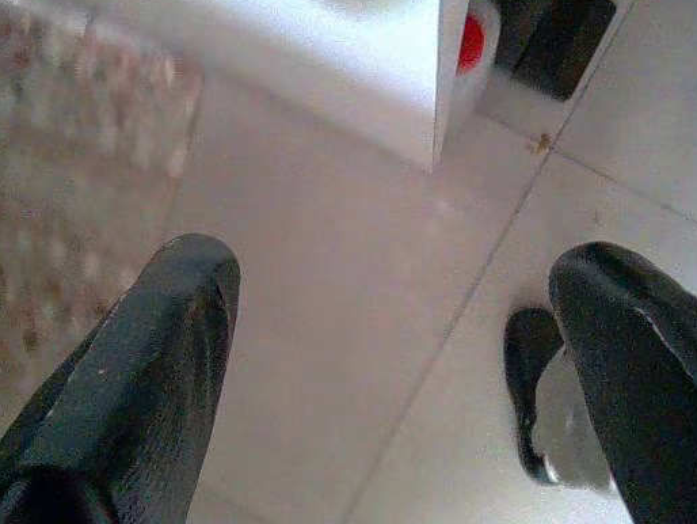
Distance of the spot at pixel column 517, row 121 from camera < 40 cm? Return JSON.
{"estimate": false}
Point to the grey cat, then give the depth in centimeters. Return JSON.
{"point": null, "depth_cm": null}
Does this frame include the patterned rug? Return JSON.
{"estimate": true}
